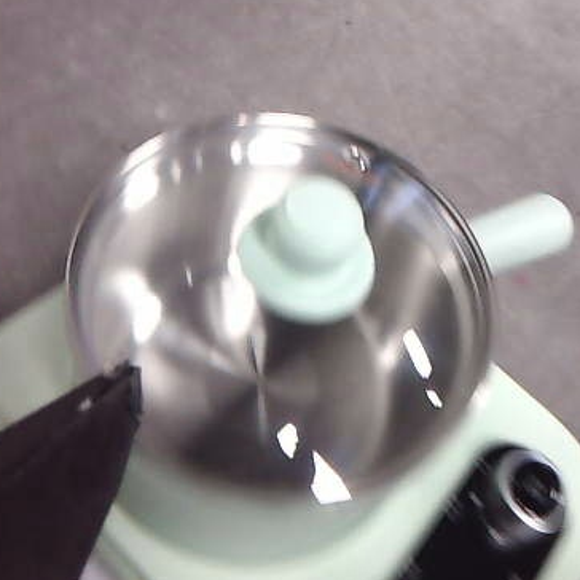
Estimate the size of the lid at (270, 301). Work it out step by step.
Real span ≈ 15.4 cm
Edge pixels: (71, 255), (488, 353)
Span in pixels = √((488 - 71)² + (353 - 255)²) = 428 px
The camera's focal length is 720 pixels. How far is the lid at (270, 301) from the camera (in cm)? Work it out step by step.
Distance = focal length · real span / span in pixels = 720 · 15.4 / 428 = 25.9 cm
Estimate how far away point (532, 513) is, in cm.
31.8
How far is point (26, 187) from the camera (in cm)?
42.3
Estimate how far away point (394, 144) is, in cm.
53.4
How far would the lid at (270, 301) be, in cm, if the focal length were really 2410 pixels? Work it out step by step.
Distance = focal length · real span / span in pixels = 2410 · 15.4 / 428 = 86.7 cm
